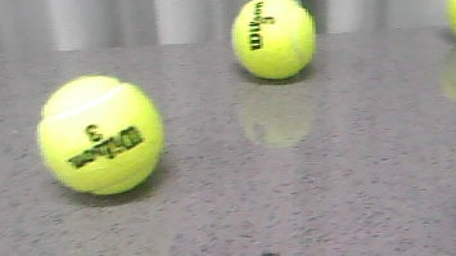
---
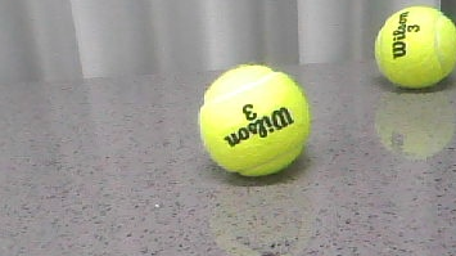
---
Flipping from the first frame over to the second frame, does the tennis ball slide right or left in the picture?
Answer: right
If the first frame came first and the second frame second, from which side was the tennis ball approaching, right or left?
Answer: left
